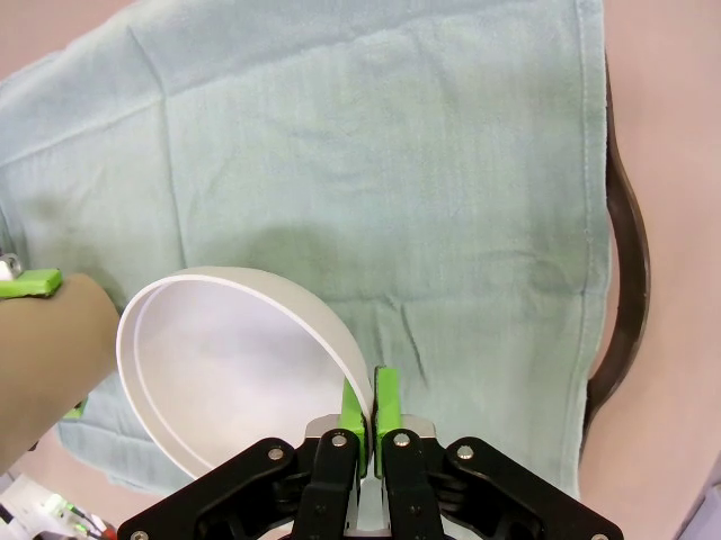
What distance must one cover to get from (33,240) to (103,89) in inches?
5.40

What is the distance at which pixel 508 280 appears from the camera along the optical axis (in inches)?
6.75

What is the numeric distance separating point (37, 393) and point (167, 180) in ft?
0.417

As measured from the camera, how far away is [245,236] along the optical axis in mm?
191

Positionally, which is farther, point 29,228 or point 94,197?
point 29,228

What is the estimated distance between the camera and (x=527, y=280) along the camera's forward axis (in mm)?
170

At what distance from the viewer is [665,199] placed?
0.146 metres

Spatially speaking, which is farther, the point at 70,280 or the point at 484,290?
the point at 70,280

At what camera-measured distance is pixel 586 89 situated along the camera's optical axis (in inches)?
4.99

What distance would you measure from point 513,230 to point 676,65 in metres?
0.114

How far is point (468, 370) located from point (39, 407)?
0.212m

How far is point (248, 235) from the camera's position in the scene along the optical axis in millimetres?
190

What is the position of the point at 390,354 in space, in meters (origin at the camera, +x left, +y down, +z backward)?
(-0.014, 0.036, -0.192)

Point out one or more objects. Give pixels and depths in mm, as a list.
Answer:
- white bowl (225, 359): 168 mm

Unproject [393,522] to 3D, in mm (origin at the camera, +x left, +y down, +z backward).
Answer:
(-6, 49, -72)

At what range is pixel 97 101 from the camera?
184mm

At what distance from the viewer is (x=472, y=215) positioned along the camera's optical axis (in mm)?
166

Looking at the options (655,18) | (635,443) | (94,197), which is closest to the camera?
(655,18)
